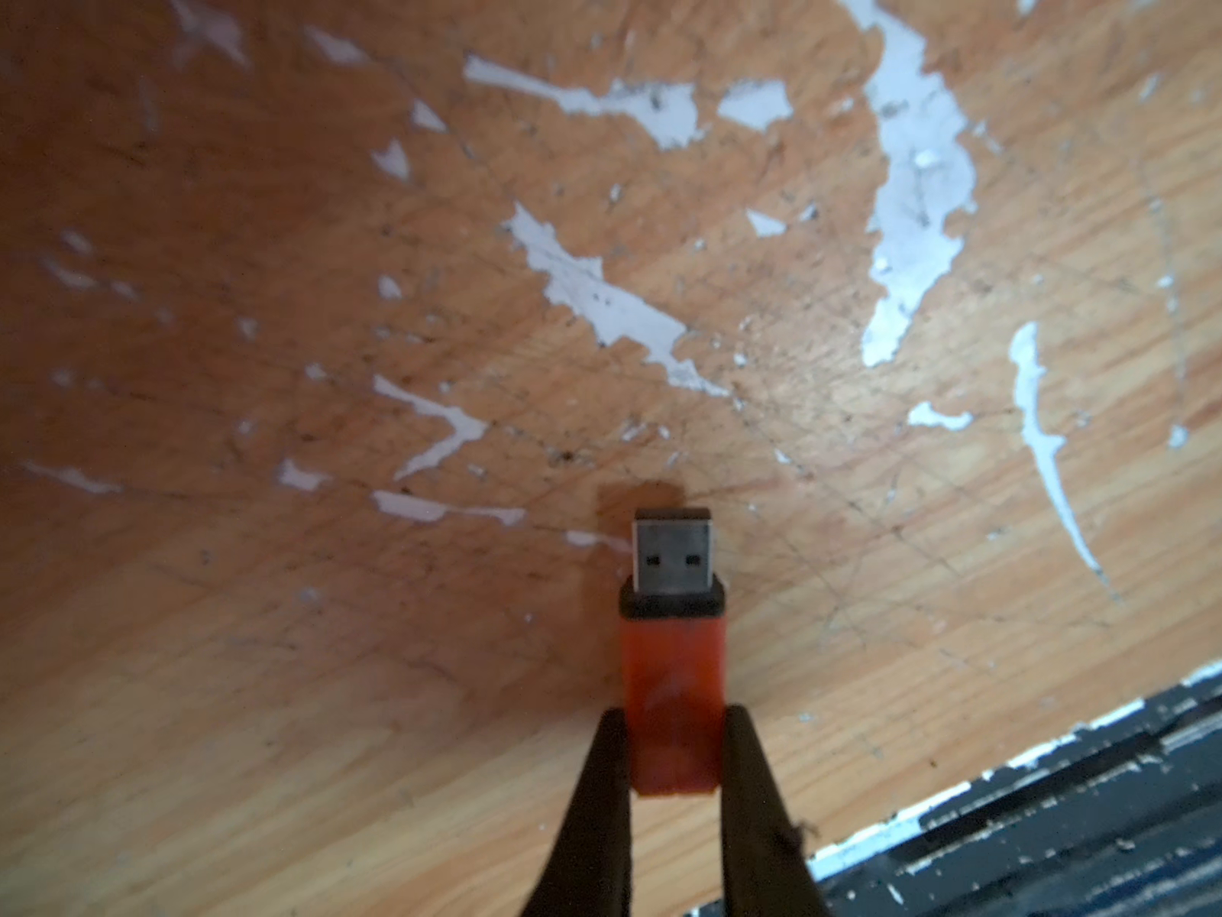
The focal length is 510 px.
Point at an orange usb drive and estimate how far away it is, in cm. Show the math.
Pixel: (673, 597)
Edge pixels: (670, 509), (676, 793)
Apparent span = √((676 - 670)² + (793 - 509)²) = 284 px
True span ≈ 4.8 cm
Distance from the camera = focal length · true span / apparent span = 510 · 4.8 / 284 = 8.6 cm
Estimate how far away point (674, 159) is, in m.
0.067
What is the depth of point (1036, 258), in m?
0.076
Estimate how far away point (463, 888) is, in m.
0.110
